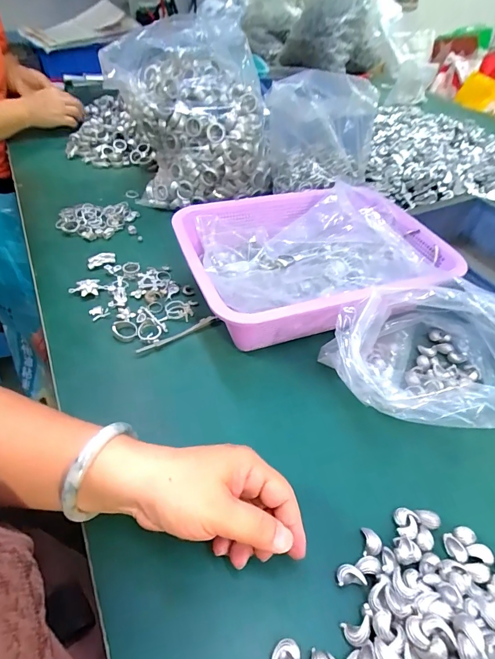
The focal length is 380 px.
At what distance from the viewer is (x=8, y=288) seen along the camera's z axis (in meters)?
0.837

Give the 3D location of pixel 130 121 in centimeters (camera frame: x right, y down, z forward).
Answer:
(-24.1, -43.0, 77.8)

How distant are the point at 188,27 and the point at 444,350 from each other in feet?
1.824

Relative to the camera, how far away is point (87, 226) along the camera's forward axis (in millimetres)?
567

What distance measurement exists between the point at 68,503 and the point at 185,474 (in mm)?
76

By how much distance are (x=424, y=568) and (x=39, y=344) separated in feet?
2.917

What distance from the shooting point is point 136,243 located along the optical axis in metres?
0.557

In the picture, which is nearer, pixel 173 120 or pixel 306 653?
pixel 306 653

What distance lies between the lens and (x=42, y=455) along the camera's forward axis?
24.8cm

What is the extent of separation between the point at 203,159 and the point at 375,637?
57.0 cm

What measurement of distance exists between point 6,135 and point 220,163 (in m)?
0.473

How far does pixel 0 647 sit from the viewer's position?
159 millimetres

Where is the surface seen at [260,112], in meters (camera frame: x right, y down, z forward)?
(0.019, -0.328, 0.570)

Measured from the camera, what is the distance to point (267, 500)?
0.838 ft

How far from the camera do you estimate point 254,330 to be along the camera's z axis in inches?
14.40

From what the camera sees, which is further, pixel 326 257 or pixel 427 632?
pixel 326 257

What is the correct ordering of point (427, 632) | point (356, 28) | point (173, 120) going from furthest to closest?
point (356, 28), point (173, 120), point (427, 632)

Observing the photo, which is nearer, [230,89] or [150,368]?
[150,368]

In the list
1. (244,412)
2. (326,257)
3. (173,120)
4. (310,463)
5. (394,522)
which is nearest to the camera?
(394,522)

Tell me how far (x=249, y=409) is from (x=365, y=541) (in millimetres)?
155

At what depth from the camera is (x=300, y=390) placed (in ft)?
1.309

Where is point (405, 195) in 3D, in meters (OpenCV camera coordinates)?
(0.293, -0.248, 0.696)

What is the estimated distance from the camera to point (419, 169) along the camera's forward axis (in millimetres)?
746
